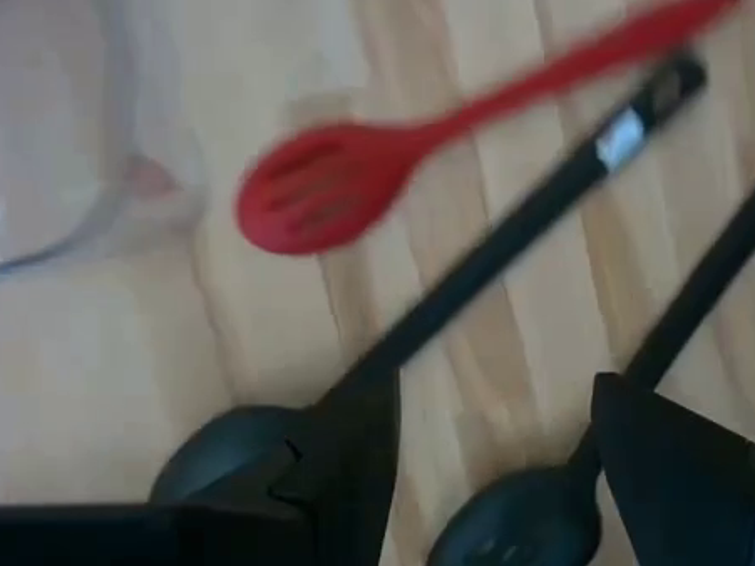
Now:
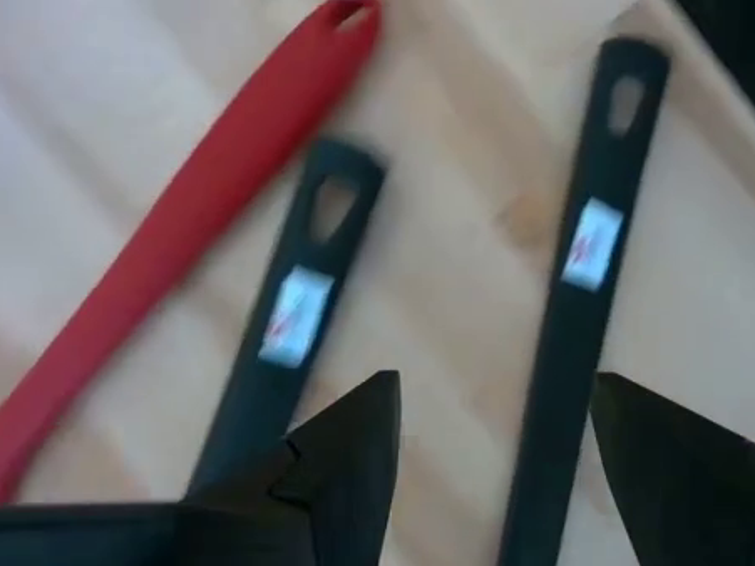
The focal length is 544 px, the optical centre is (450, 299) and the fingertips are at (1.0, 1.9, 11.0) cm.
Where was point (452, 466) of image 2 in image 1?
[648, 267]
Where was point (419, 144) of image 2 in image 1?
[717, 81]
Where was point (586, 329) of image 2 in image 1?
[750, 235]
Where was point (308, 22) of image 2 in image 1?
out of view
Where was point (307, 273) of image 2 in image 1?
[634, 115]
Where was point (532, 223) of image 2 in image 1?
[754, 156]
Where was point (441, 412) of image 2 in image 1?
[656, 234]
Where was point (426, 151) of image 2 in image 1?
[718, 89]
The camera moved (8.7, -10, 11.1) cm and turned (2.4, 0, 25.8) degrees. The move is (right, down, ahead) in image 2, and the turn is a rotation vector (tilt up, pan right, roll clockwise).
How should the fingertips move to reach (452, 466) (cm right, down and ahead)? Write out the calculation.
Match in image 1: (648, 267)
Lens distortion: small
Without the rotation = (648, 267) rotated by (-2.4, 0, -25.8) degrees = (619, 207)
Disparity in y = 207 − 466 = -259 px
Pixels from centre = 207 − 299 = -92 px
Depth = (focal length × move down − pixels from centre × move ahead) / disparity = (544 × (-10) − (-92) × 11.1) / (-259) = (-5440 − (-1021.2)) / (-259) = -4418.8 / (-259) = 17.1 cm
Right of the camera = (x − centre x) × depth / focal length = (452 − 450) × 17.1 / 544 = 0.1 cm
Down from the camera = (y − centre y) × depth / focal length = (466 − 299) × 17.1 / 544 = 5.2 cm
Offset = (right, down, depth) − fingertips = (0.1, 5.2, 17.1) − (1.0, 1.9, 11.0) = (-0.9, 3.3, 6.1) cm
Between the fingers? no
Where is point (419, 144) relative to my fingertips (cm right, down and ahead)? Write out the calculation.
Match in image 1: (717, 81)
Lens distortion: small
Without the rotation = (717, 81) rotated by (-2.4, 0, -25.8) degrees = (598, 14)
Disparity in x = 598 − 419 = 179 px
Pixels from centre = 598 − 450 = 148 px
Depth = (focal length × move right − pixels from centre × move ahead) / disparity = (544 × 8.7 − 148 × 11.1) / 179 = (4732.8 − 1642.8) / 179 = 3090 / 179 = 17.3 cm
Right of the camera = (x − centre x) × depth / focal length = (419 − 450) × 17.3 / 544 = -1.0 cm
Down from the camera = (y − centre y) × depth / focal length = (144 − 299) × 17.3 / 544 = -4.9 cm
Offset = (right, down, depth) − fingertips = (-1.0, -4.9, 17.3) − (1.0, 1.9, 11.0) = (-2.0, -6.8, 6.3) cm
Between the fingers? no
